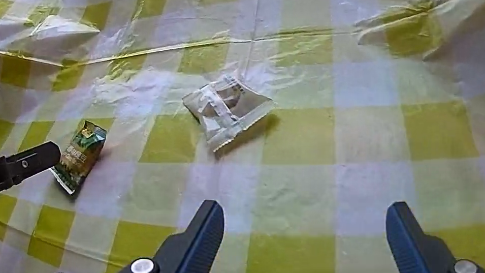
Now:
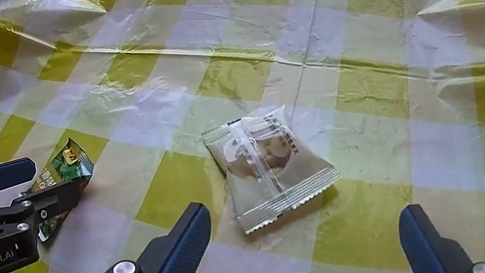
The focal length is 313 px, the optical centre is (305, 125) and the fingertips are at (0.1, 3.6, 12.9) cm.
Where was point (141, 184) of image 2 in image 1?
[141, 140]
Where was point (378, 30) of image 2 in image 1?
[308, 5]
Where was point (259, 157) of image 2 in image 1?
[221, 103]
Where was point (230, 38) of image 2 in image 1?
[198, 32]
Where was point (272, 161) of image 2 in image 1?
[229, 103]
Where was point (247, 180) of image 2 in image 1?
[213, 119]
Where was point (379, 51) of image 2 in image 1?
[309, 20]
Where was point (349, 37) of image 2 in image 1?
[285, 15]
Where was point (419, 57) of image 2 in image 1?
[341, 19]
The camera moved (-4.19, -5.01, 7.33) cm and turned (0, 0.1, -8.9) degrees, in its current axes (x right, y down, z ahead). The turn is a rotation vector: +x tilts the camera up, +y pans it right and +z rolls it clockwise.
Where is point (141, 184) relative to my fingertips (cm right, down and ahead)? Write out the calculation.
Match in image 1: (141, 140)
Lens distortion: too large to triangulate
Depth ≈ 18.8 cm
Right of the camera ≈ -11.1 cm
Down from the camera ≈ 4.0 cm
From the fingertips = (right, down, depth) − fingertips = (-11.1, 4.0, 18.8) − (0.1, 3.6, 12.9) = (-11.2, 0.4, 5.9) cm
Between the fingers? no
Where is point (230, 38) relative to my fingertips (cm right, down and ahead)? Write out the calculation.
Match in image 1: (198, 32)
Lens distortion: too large to triangulate
Depth ≈ 27.3 cm
Right of the camera ≈ -6.9 cm
Down from the camera ≈ -7.9 cm
From the fingertips = (right, down, depth) − fingertips = (-6.9, -7.9, 27.3) − (0.1, 3.6, 12.9) = (-7.0, -11.5, 14.4) cm
Between the fingers? no
